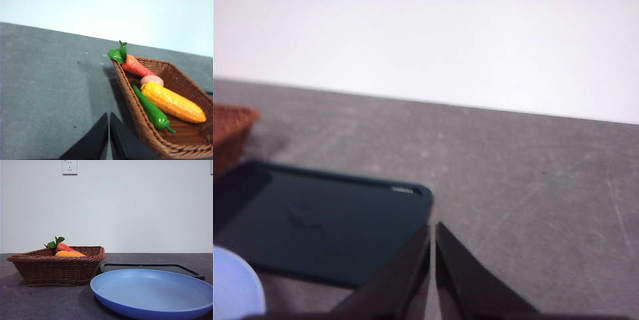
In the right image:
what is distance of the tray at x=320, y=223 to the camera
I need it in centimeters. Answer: 32.4 centimeters
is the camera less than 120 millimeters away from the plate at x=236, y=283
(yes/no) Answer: no
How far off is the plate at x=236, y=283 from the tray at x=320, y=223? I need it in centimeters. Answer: 9.5 centimeters
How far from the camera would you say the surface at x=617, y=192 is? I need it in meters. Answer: 0.424 meters
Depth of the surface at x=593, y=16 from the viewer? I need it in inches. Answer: 23.2 inches
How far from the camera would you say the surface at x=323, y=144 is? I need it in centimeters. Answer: 49.2 centimeters
